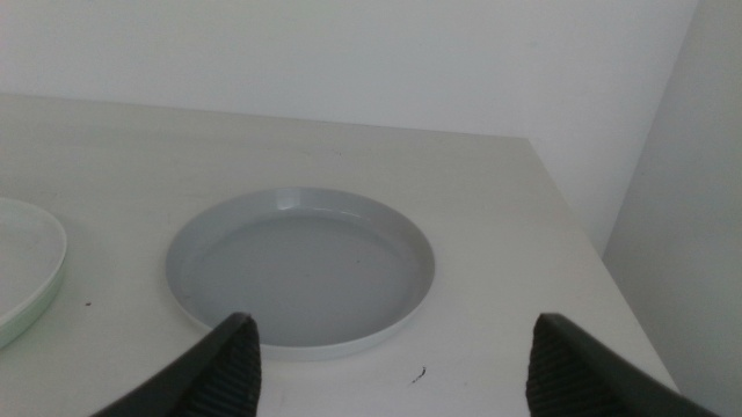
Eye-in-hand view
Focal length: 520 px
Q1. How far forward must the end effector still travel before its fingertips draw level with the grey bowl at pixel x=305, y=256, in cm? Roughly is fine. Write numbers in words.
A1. twenty-seven centimetres

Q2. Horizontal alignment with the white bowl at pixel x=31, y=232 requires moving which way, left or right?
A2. left

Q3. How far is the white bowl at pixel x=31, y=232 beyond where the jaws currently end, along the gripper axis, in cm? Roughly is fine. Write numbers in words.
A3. twenty-seven centimetres

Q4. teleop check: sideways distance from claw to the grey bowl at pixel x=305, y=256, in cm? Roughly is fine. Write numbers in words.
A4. left by six centimetres

